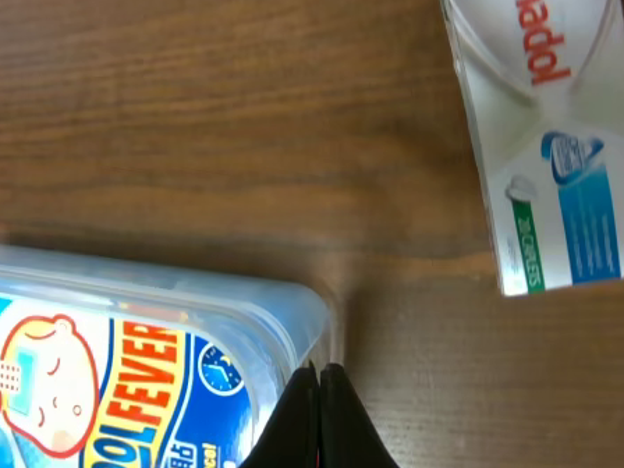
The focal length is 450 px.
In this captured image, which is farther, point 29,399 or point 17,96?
point 17,96

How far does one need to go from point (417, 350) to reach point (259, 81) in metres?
0.132

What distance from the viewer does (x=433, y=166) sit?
0.588ft

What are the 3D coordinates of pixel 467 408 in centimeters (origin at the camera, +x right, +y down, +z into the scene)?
(6.2, 6.9, 17.7)

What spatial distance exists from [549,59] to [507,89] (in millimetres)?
15

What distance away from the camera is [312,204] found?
193mm

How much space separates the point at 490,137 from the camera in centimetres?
14.8

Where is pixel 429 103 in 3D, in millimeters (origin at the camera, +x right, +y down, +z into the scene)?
(47, -52, 179)

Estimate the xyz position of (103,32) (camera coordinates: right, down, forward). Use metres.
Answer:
(-0.101, -0.098, 0.220)

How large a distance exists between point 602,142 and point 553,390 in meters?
0.093

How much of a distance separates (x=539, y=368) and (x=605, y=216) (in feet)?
0.215

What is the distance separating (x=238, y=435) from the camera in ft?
0.569

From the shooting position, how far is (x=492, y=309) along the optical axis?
174 mm

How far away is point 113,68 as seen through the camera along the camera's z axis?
219 mm

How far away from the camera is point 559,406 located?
168mm

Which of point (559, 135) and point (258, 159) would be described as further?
point (258, 159)

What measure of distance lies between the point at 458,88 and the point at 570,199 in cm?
6.4

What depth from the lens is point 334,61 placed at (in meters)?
0.189

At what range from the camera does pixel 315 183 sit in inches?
7.58

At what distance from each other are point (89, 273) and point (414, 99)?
0.164m

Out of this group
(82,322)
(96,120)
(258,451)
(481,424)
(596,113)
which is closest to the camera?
(258,451)

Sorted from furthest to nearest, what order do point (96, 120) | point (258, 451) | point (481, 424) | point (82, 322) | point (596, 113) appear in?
point (96, 120)
point (82, 322)
point (481, 424)
point (596, 113)
point (258, 451)

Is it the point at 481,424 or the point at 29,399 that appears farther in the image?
the point at 29,399
